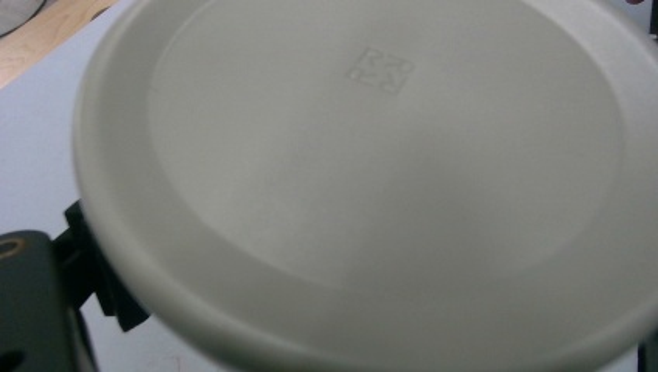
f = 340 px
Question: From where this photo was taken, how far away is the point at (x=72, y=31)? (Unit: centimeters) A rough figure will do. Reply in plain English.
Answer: It's about 37 cm away.

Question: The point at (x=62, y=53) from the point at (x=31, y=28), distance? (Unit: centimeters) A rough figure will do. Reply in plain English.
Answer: 11 cm or so.

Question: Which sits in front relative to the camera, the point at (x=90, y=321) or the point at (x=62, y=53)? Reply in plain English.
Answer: I'd say the point at (x=90, y=321).

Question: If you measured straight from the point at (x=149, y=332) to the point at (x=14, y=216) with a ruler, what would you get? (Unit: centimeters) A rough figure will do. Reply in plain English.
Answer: Looks like 14 cm.

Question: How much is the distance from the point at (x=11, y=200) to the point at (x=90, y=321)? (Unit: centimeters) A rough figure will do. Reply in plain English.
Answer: Looks like 12 cm.

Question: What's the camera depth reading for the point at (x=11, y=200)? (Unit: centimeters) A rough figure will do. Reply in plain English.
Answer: I'd say 24 cm.

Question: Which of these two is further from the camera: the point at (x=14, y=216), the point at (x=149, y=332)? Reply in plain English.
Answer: That would be the point at (x=14, y=216).

